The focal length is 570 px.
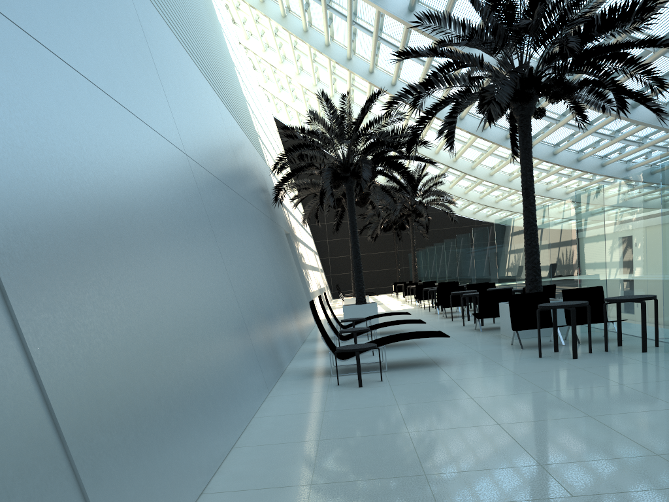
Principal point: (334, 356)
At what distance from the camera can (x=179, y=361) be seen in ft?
15.0

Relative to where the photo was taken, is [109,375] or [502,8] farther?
[502,8]

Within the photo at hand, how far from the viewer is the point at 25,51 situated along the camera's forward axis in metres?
3.58

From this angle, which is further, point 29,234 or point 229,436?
point 229,436

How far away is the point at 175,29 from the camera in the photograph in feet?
31.7

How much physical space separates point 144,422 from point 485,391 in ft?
13.8

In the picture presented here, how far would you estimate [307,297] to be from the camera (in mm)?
20721

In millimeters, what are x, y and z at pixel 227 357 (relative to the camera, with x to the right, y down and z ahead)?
(-1149, 2, 6127)

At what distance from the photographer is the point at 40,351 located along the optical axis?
270 centimetres

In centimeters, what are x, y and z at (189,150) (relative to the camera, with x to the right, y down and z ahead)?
(-194, -276, 759)

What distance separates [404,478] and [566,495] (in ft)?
3.53

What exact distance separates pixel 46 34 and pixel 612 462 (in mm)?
4961

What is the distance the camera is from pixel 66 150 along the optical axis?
3.71 meters

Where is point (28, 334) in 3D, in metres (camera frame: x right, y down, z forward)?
(-1.42, -0.11, 2.64)

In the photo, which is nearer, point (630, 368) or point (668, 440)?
point (668, 440)

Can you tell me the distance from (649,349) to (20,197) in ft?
26.8

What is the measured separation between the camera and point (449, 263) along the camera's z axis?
24447 millimetres

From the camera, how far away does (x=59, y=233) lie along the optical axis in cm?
325

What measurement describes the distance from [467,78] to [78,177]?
29.3 feet

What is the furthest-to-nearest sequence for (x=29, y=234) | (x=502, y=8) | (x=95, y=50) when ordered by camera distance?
(x=502, y=8) → (x=95, y=50) → (x=29, y=234)

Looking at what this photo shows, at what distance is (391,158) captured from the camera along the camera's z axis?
16.3 m

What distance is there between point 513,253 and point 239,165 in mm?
8062

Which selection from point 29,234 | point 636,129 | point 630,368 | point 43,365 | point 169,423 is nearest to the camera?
point 43,365
